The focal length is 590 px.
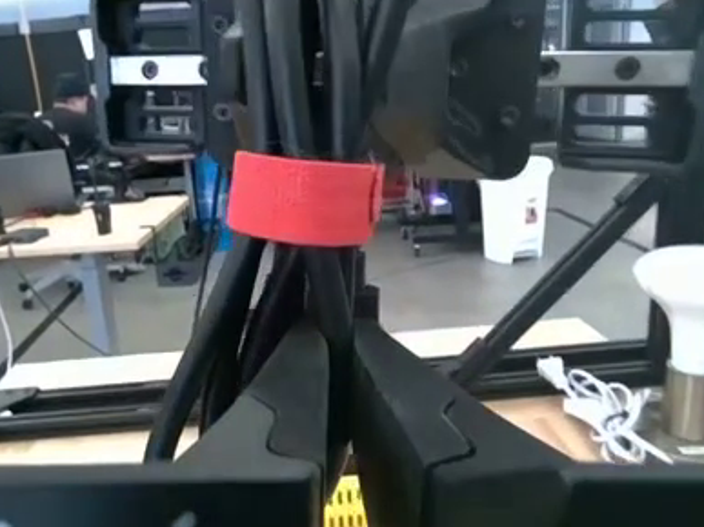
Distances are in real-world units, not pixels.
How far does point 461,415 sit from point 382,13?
2.55 inches

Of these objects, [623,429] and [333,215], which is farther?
[623,429]

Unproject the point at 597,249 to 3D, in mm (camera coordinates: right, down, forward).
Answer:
(237, -14, 603)

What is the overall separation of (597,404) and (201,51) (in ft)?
1.655

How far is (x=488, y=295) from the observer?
3.344 metres

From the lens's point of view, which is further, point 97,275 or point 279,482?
point 97,275

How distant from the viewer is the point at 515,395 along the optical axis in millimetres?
637

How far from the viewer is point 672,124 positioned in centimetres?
17.8

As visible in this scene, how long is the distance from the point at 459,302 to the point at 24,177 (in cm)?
222.2

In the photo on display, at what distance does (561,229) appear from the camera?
13.774ft

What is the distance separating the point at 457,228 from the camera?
13.920 ft

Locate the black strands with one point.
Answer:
(326, 288)

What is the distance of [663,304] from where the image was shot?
50.2cm

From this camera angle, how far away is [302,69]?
0.092 metres

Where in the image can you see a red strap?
(304, 198)

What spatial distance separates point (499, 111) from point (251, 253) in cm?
9.4

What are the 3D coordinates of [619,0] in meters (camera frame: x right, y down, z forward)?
(0.076, -0.075, 0.175)

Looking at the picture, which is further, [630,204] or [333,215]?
[630,204]

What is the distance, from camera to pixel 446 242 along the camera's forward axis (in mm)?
4320
